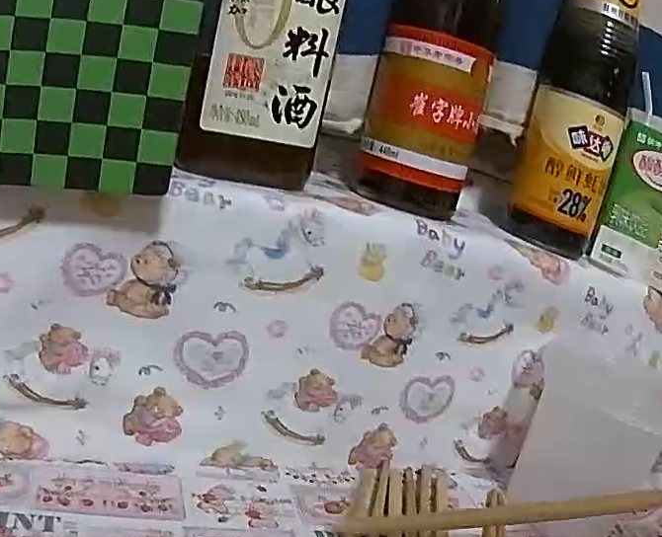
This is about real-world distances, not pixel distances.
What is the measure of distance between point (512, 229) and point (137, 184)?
0.799 feet

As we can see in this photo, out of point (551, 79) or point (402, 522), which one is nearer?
point (402, 522)

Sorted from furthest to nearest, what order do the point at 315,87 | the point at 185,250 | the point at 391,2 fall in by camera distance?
the point at 391,2, the point at 315,87, the point at 185,250

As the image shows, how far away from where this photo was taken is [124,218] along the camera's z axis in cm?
24.7

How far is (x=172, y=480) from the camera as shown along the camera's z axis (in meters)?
0.28

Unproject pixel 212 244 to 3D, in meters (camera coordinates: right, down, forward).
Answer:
(-0.052, -0.011, 0.267)

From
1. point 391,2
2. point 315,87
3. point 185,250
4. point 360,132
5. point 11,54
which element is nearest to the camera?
point 11,54

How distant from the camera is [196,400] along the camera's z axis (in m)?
0.29

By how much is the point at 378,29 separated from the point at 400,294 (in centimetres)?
14.9

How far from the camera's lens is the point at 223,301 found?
27.8 centimetres

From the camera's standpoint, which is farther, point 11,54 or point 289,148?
point 289,148

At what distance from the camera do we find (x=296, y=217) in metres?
0.28

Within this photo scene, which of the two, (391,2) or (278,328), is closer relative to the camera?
(278,328)

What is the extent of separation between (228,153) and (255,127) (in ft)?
0.06

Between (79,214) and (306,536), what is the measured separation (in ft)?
0.59

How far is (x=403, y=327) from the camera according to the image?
0.32m

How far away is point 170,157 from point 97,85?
4.0 cm

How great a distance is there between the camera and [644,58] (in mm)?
397

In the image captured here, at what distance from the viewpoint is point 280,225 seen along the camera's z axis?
27.4 centimetres

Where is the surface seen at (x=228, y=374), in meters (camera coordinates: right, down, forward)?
(-0.050, 0.052, 0.291)

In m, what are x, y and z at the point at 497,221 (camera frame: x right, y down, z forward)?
(0.113, -0.035, 0.403)

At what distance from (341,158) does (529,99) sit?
0.13 meters

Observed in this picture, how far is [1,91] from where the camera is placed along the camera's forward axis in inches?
7.52
